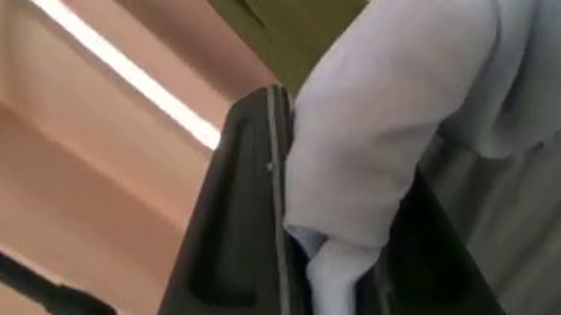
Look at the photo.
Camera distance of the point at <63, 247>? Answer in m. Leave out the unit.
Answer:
0.652
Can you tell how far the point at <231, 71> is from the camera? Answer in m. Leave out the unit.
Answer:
0.640
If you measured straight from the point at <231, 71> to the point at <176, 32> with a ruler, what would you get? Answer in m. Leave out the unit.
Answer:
0.073
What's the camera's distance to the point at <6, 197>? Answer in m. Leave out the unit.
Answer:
0.607
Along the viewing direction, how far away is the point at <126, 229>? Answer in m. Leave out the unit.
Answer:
0.691
